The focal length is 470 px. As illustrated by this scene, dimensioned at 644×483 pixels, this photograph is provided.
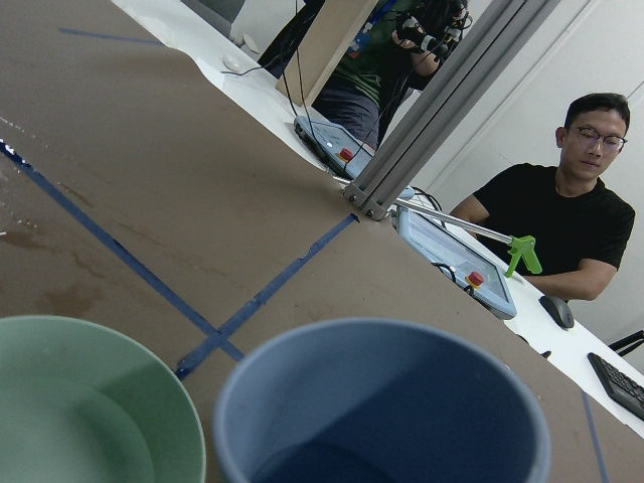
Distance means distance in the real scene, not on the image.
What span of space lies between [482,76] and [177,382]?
496mm

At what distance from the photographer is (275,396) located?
0.19m

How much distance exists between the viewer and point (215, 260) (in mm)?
383

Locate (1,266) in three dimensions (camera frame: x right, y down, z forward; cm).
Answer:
(-18.2, 1.5, 26.3)

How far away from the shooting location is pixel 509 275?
1226mm

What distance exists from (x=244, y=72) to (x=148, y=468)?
1.15 metres

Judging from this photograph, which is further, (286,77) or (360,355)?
(286,77)

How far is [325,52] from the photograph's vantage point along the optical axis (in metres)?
1.24

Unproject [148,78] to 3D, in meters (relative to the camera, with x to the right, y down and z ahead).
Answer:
(-0.217, -0.200, 0.578)

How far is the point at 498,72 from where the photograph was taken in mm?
548

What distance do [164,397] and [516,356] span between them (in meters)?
0.51

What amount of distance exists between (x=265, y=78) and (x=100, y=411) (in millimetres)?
1210

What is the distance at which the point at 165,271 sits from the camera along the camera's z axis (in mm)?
337

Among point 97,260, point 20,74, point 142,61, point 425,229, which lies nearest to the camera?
point 97,260

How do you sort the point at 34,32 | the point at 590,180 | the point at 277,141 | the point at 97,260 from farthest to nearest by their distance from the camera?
the point at 590,180, the point at 277,141, the point at 34,32, the point at 97,260

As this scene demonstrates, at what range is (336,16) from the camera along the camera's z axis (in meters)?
1.20

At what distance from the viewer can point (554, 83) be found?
2245 mm

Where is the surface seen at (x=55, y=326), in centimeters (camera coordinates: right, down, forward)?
(-11.9, 3.9, 20.7)

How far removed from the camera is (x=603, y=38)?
2133 millimetres

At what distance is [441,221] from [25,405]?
42.63 inches

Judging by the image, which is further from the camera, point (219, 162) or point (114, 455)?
point (219, 162)

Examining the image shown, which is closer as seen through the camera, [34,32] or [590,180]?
[34,32]

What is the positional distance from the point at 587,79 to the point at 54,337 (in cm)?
254.9
